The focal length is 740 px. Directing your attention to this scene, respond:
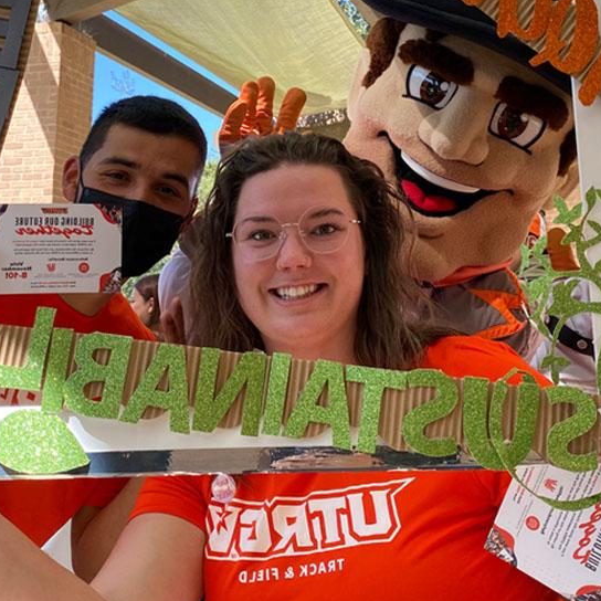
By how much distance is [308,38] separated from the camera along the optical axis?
1.21m

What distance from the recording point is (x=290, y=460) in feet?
2.00

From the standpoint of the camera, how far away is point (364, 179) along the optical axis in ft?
2.55

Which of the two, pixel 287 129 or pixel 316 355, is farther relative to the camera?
pixel 287 129

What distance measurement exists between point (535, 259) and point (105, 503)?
2.18 ft

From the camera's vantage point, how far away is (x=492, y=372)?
676 millimetres

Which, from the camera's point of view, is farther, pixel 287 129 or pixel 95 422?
pixel 287 129

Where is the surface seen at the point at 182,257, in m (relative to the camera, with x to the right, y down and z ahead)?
(-0.12, -0.05, 0.78)

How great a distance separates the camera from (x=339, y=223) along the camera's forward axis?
707 millimetres

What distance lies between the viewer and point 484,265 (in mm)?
1035

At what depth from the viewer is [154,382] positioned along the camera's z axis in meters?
0.60

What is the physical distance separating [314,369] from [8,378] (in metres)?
0.25

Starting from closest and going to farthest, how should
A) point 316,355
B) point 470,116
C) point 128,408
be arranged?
1. point 128,408
2. point 316,355
3. point 470,116

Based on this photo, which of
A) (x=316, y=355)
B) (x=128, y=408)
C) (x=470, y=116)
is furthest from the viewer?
(x=470, y=116)

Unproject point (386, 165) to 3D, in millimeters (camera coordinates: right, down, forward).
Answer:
(118, -188, 1021)

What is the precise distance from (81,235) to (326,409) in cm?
25

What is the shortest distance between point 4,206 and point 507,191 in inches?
26.2

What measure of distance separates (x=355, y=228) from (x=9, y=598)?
1.54 feet

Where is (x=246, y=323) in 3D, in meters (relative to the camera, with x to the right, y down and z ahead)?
(-0.05, 0.02, 0.74)

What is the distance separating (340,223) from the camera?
0.71 meters

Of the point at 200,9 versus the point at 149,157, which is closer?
the point at 149,157

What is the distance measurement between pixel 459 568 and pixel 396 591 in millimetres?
65

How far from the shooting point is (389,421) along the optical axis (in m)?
0.61
